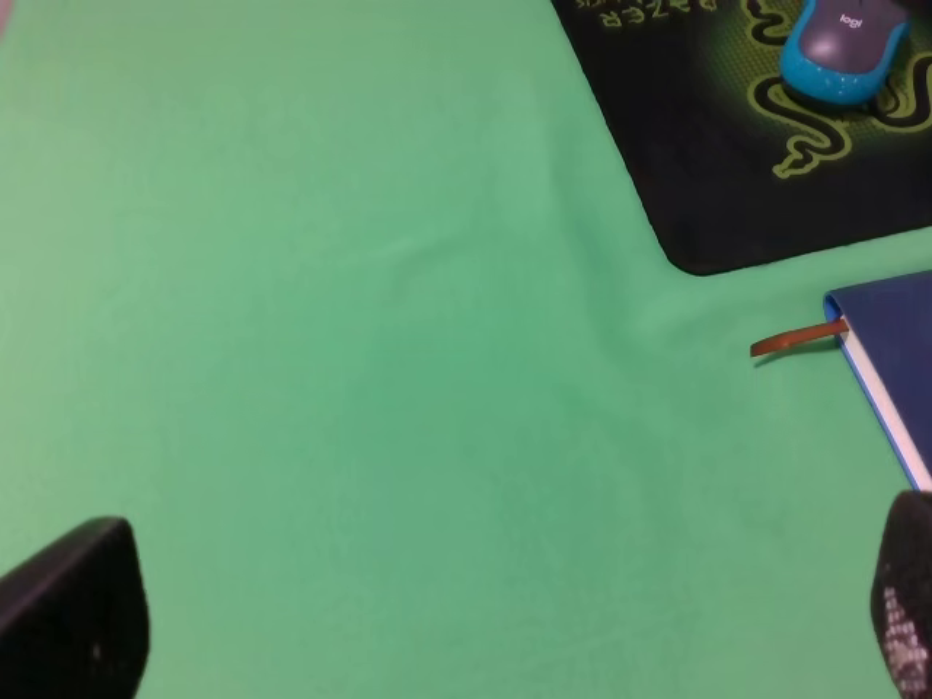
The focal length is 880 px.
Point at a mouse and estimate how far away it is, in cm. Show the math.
Pixel: (839, 50)
Edge pixels: (795, 24), (891, 68)
Apparent size = sqrt((891 - 795)^2 + (68 - 24)^2) = 106 px
Physical size: about 5.5 cm
Depth = focal length * physical size / apparent size = 880 * 5.5 / 106 = 45.7 cm
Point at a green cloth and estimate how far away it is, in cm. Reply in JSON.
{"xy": [351, 324], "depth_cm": 42.1}
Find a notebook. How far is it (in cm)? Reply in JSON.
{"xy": [878, 319], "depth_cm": 40.4}
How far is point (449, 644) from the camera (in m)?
0.342
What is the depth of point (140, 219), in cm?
45.7
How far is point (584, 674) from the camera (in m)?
0.336
